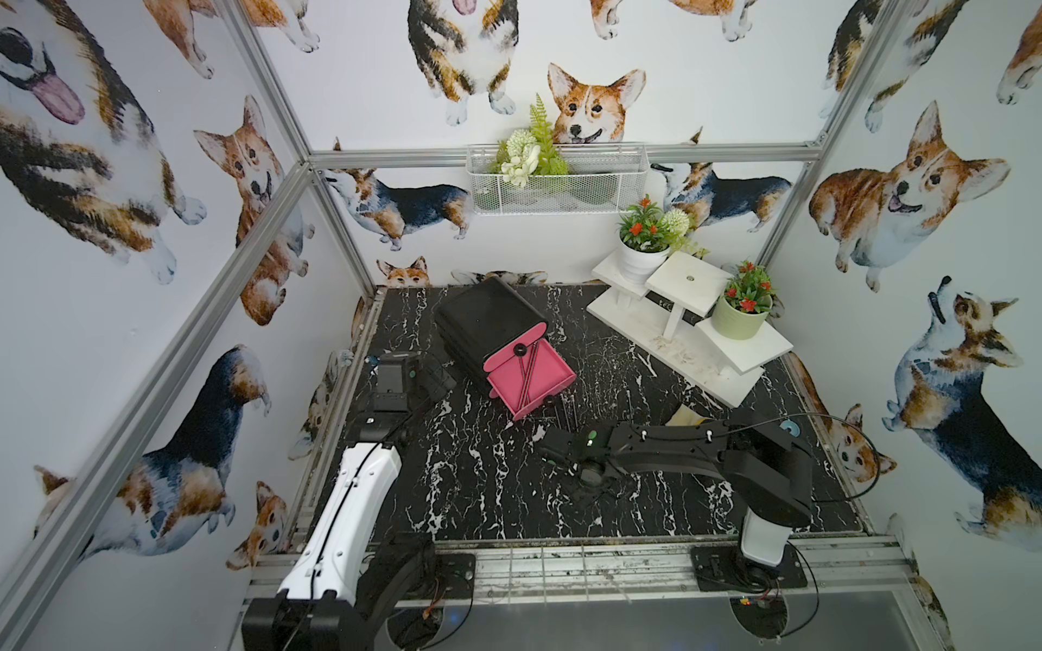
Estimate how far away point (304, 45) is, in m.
0.782
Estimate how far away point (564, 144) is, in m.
0.949
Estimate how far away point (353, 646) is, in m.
0.401
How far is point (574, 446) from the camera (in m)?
0.684
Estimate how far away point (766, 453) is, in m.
0.508
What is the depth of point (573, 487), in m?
0.761
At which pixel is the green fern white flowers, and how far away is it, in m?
(522, 154), 0.811 m
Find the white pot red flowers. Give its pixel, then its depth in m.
(647, 235), 0.921 m
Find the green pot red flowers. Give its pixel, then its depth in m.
(741, 311), 0.833 m
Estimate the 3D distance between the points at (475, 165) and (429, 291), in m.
0.447
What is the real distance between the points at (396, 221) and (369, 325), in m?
0.313
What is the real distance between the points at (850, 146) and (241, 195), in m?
1.253
